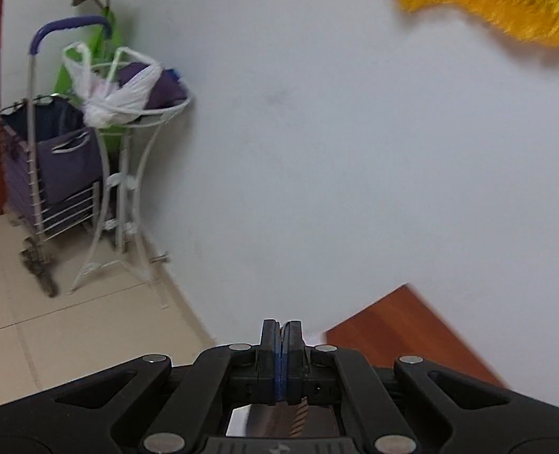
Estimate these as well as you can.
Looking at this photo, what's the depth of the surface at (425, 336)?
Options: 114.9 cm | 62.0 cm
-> 62.0 cm
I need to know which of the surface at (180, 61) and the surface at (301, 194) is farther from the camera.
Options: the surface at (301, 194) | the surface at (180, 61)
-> the surface at (180, 61)
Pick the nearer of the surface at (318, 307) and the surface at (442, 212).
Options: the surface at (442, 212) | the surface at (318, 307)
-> the surface at (442, 212)
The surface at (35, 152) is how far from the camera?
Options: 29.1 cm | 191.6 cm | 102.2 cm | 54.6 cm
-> 102.2 cm
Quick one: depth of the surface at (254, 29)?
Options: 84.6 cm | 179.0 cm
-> 84.6 cm
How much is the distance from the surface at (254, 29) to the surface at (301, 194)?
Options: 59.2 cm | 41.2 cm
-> 41.2 cm
